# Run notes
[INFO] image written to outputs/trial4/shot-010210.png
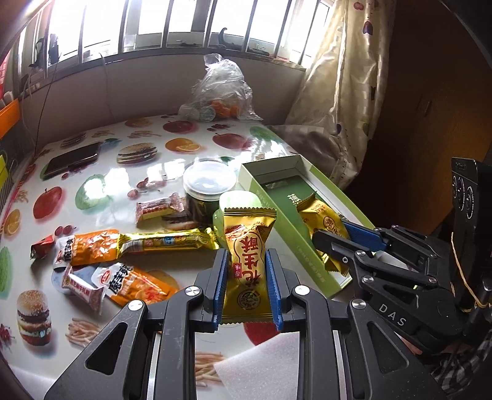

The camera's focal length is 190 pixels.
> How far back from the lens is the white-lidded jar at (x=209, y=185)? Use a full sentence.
The scene depth at the white-lidded jar at (x=209, y=185) is 231 mm.
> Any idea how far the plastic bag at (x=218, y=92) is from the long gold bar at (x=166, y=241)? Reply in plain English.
Straight-line distance, the plastic bag at (x=218, y=92) to the long gold bar at (x=166, y=241): 430 mm.
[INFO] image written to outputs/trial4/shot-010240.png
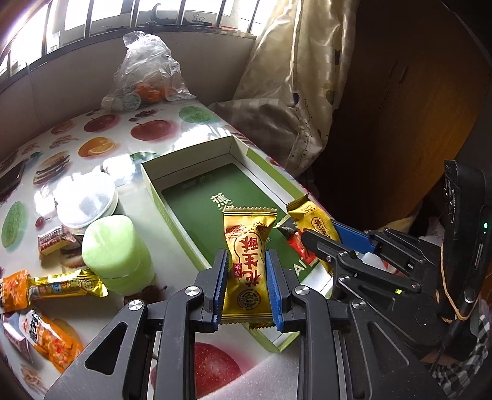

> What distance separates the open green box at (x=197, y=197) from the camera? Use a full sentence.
In this image, the depth of the open green box at (x=197, y=197) is roughly 233 mm.
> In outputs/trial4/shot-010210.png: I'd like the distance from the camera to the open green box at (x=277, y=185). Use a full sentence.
The camera sees the open green box at (x=277, y=185) at a depth of 347 mm.
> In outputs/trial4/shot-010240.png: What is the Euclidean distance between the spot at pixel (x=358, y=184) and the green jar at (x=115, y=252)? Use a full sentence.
In the real scene, the spot at pixel (x=358, y=184) and the green jar at (x=115, y=252) are separated by 940 mm, point to point.
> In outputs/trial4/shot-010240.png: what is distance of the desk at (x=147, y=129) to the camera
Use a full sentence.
The distance from the camera to the desk at (x=147, y=129) is 315 mm.
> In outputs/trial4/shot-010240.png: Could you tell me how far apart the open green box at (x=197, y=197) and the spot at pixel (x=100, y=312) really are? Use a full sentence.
The Euclidean distance from the open green box at (x=197, y=197) to the spot at pixel (x=100, y=312) measures 179 mm.
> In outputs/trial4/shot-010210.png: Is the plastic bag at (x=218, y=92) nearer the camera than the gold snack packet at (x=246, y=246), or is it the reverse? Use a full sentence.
Of the two, the plastic bag at (x=218, y=92) and the gold snack packet at (x=246, y=246), the one nearest the camera is the gold snack packet.
